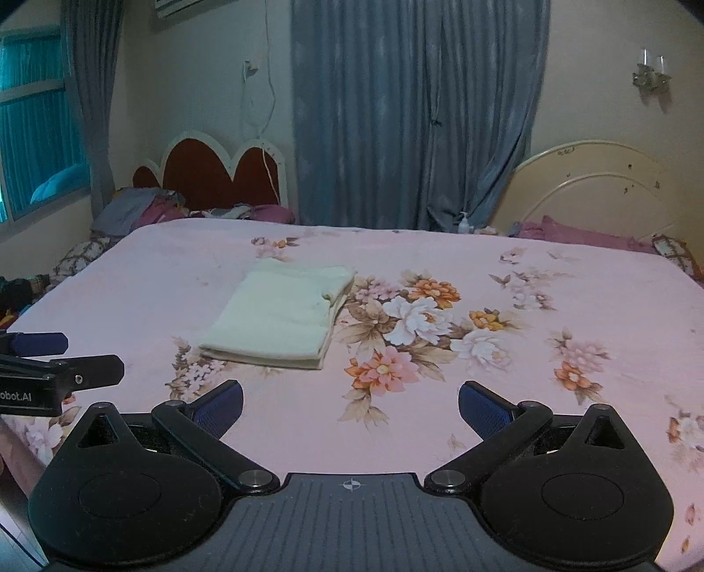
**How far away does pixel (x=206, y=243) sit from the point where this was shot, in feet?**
2.6

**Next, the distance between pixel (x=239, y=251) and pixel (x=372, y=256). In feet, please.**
1.0

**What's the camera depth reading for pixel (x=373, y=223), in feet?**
6.3

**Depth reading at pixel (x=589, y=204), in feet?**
5.0

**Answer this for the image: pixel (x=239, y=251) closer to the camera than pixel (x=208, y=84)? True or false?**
true

